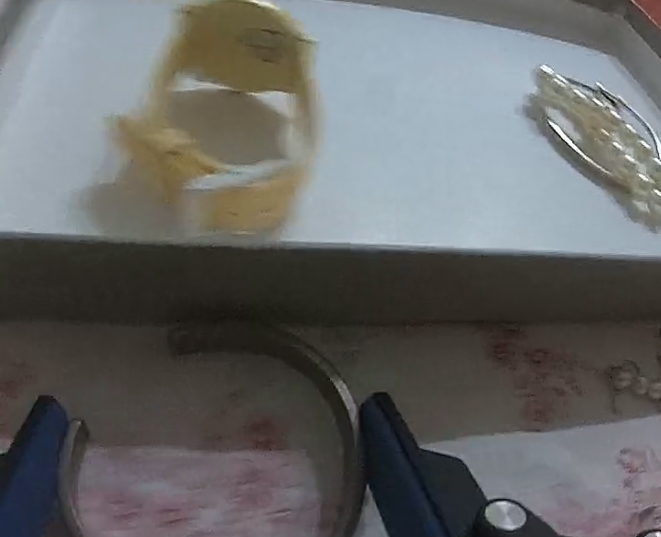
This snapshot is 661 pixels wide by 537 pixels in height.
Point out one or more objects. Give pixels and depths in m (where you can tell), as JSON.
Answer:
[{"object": "grey tray", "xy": [364, 276], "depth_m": 0.125}, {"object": "yellow watch", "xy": [226, 125], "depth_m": 0.183}, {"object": "pearl bracelet", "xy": [609, 146]}]

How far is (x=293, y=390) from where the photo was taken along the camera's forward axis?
13.2cm

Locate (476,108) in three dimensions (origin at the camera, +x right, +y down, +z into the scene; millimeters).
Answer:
(61, -63, 219)

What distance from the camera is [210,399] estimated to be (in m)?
0.126

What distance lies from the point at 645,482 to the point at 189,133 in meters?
0.176

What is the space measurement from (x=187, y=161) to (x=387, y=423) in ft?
0.264

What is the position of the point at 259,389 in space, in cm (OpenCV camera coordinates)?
(-1.6, 2.8, 13.1)

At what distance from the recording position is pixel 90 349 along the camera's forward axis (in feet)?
0.414

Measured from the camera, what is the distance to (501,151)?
20.6 cm

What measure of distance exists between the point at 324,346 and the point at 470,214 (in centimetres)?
7.1

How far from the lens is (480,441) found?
0.439ft

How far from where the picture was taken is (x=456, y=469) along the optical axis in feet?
0.302

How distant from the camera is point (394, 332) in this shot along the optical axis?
0.147m

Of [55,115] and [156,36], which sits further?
[156,36]

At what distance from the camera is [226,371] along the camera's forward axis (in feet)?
0.432

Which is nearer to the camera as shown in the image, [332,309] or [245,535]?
[245,535]

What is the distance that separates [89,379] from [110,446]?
1.8 cm

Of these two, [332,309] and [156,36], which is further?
[156,36]
